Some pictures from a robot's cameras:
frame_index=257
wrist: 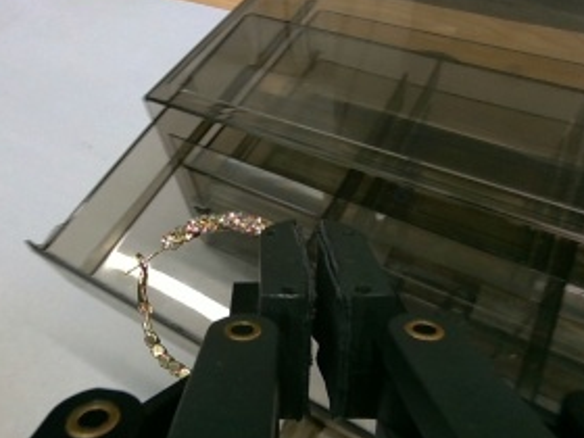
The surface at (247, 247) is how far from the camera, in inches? That's 9.8 inches.
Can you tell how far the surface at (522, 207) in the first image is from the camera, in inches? Looks like 5.2 inches.
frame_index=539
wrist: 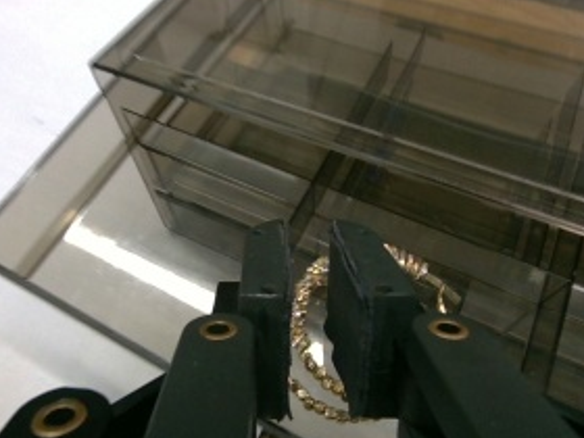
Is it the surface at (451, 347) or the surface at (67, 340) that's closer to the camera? The surface at (451, 347), I think.
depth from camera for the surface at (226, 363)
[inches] Roughly 2.4 inches.
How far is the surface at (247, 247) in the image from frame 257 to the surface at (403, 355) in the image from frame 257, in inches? Around 7.5 inches, point to point.
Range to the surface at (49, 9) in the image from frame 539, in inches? 13.2 inches, roughly.
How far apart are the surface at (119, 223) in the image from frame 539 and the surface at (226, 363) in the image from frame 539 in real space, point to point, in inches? That's roughly 7.5 inches.
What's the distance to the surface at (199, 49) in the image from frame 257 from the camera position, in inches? I'd say 7.2 inches.
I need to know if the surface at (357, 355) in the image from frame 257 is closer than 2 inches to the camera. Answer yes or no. no
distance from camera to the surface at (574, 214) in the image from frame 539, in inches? Roughly 4.4 inches.
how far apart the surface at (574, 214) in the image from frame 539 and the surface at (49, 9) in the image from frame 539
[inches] Close to 14.7 inches.
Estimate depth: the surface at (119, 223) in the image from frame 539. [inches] Close to 9.2 inches.
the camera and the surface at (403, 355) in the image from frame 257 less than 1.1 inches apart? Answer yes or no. no
